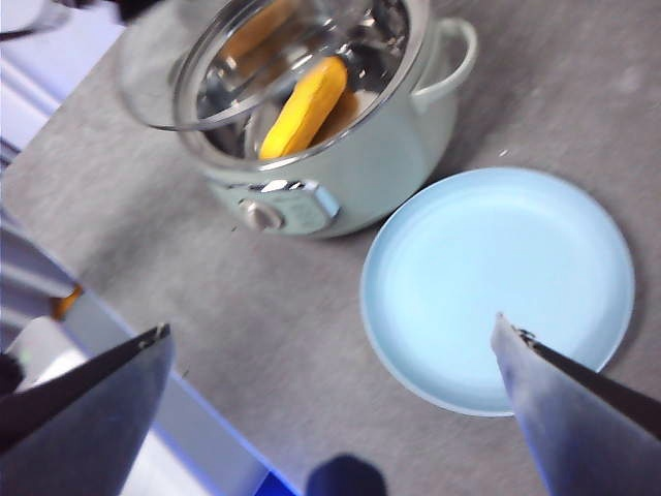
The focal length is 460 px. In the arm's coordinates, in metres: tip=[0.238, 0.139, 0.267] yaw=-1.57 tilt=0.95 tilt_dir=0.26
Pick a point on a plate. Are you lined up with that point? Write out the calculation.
Plate: pixel (512, 242)
Going straight down, the gripper lands at: (451, 452)
Gap right in the picture ≈ 0.070 m
Gap up in the picture ≈ 0.156 m
Picture right, in the arm's axes = (cos(yaw), sin(yaw)) = (cos(-1.57), sin(-1.57)) = (0.001, -1.000)
Picture up, in the arm's axes = (-sin(yaw), cos(yaw)) = (1.000, 0.001)
Move = gap right × picture right + gap up × picture up = 0.070 × (0.001, -1.000) + 0.156 × (1.000, 0.001) = (0.156, -0.070) m
New position = tip + move = (0.238, 0.139) + (0.156, -0.070) = (0.394, 0.069) m
Length of the move = √(0.156² + (-0.070)²) = 0.171 m
Lined up (within 0.02 m)? 0.171 ≥ 0.02, so no
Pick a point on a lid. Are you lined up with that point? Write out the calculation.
Lid: pixel (200, 62)
Going straight down, the gripper lands at: (451, 452)
Gap right in the picture ≈ -0.179 m
Gap up in the picture ≈ 0.331 m
Picture right, in the arm's axes = (cos(yaw), sin(yaw)) = (cos(-1.57), sin(-1.57)) = (0.001, -1.000)
Picture up, in the arm's axes = (-sin(yaw), cos(yaw)) = (1.000, 0.001)
Move = gap right × picture right + gap up × picture up = -0.179 × (0.001, -1.000) + 0.331 × (1.000, 0.001) = (0.331, 0.179) m
New position = tip + move = (0.238, 0.139) + (0.331, 0.179) = (0.569, 0.318) m
Length of the move = √(0.331² + 0.179²) = 0.376 m
Lined up (within 0.02 m)? 0.376 ≥ 0.02, so no
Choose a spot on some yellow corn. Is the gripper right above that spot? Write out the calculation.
Yellow corn: pixel (317, 92)
Going straight down, the gripper lands at: (451, 452)
Gap right in the picture ≈ -0.077 m
Gap up in the picture ≈ 0.301 m
Picture right, in the arm's axes = (cos(yaw), sin(yaw)) = (cos(-1.57), sin(-1.57)) = (0.001, -1.000)
Picture up, in the arm's axes = (-sin(yaw), cos(yaw)) = (1.000, 0.001)
Move = gap right × picture right + gap up × picture up = -0.077 × (0.001, -1.000) + 0.301 × (1.000, 0.001) = (0.301, 0.077) m
New position = tip + move = (0.238, 0.139) + (0.301, 0.077) = (0.539, 0.216) m
Length of the move = √(0.301² + 0.077²) = 0.311 m
Lined up (within 0.02 m)? 0.311 ≥ 0.02, so no
